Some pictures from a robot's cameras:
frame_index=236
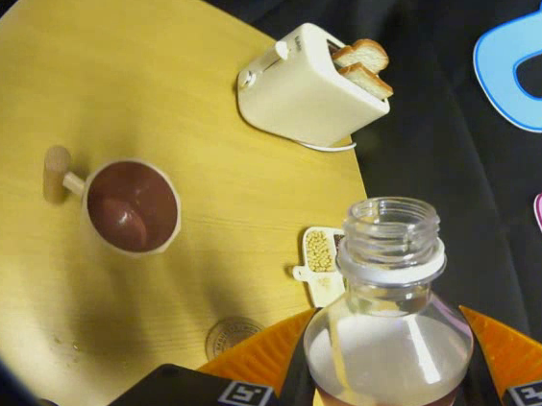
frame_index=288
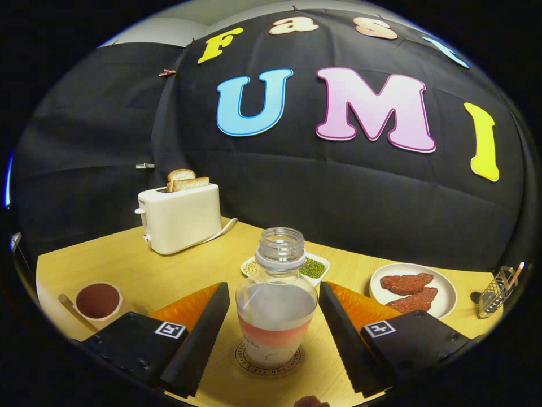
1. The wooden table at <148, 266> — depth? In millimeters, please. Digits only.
337
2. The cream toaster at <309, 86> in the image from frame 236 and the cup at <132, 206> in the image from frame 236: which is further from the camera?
cream toaster
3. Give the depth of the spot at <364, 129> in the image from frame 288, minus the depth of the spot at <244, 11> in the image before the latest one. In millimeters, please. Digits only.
-486
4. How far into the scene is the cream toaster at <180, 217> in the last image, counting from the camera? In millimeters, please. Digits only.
406
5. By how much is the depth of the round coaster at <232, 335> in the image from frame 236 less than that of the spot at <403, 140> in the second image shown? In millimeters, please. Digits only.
64
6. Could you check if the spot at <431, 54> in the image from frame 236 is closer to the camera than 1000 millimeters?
Yes
